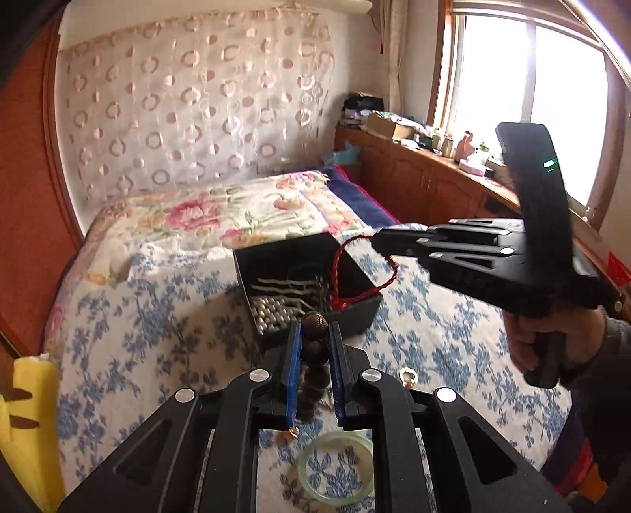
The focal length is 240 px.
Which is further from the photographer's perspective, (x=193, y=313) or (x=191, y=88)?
(x=191, y=88)

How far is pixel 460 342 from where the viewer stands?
0.854 ft

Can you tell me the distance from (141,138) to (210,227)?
4.218 feet

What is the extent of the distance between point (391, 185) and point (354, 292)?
5.245 feet

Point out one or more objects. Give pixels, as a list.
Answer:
- pale green jade bangle (335, 468)

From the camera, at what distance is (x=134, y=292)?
0.28 m

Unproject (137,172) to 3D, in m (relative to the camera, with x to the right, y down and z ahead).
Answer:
(-1.435, -0.776, 1.450)

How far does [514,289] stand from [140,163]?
216.9cm

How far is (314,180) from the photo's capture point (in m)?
1.36

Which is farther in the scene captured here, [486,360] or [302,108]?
[302,108]

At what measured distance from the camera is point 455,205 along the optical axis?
1228 mm

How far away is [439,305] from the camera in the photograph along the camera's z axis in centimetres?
30.9

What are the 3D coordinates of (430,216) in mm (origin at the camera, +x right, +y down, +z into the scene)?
(748, -341, 1422)

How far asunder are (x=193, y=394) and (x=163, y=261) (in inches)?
31.75

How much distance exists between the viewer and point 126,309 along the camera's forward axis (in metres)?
0.26

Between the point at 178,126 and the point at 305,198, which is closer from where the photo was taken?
the point at 305,198

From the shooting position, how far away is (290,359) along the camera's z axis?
8.4 cm

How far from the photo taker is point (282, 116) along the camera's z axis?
5.719 feet
